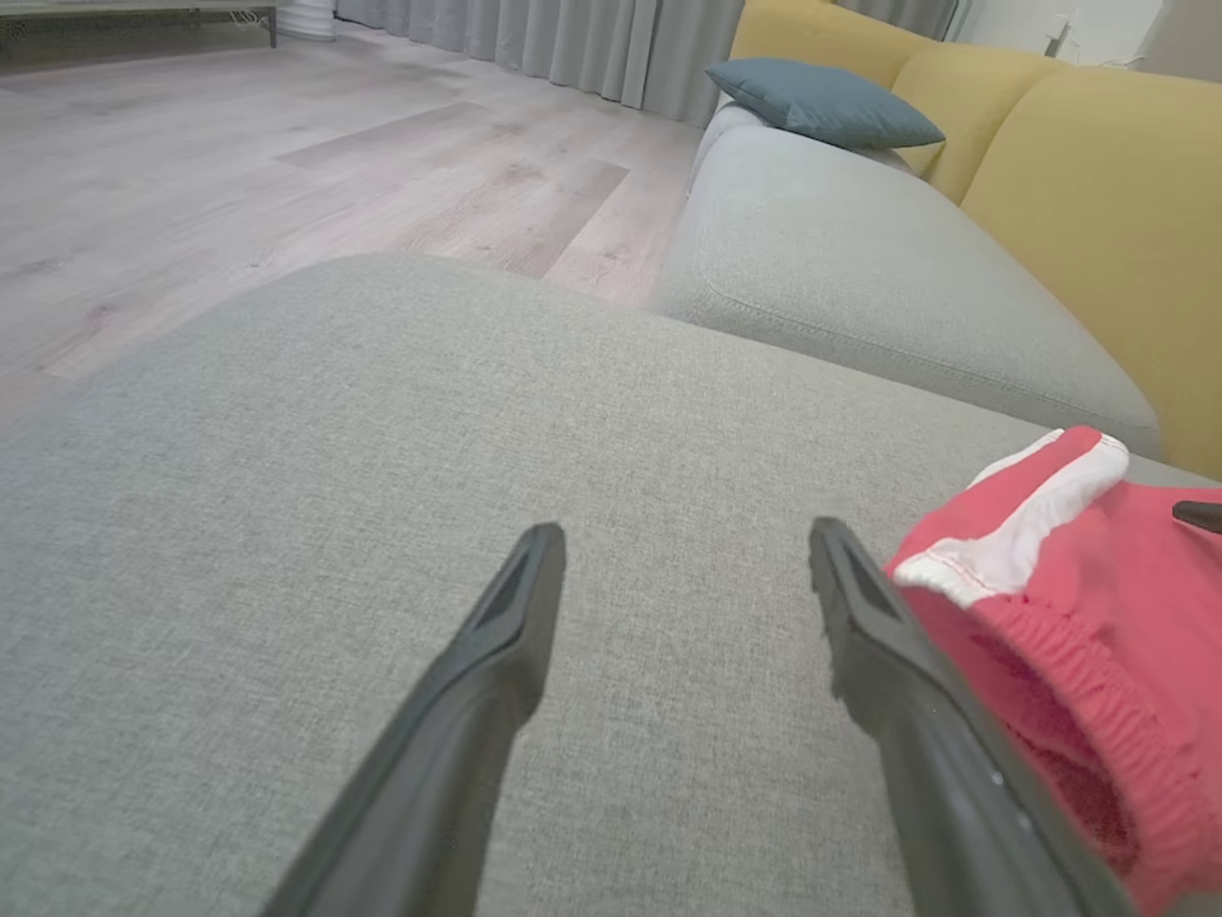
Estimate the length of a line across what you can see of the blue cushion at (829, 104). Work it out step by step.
True span ≈ 66.2 cm
Endpoints: (709, 68), (945, 139)
Span in the image = sqrt((945 - 709)^2 + (139 - 68)^2) = 246 px
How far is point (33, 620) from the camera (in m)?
0.168
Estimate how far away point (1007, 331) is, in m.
0.665
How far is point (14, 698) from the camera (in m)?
0.152
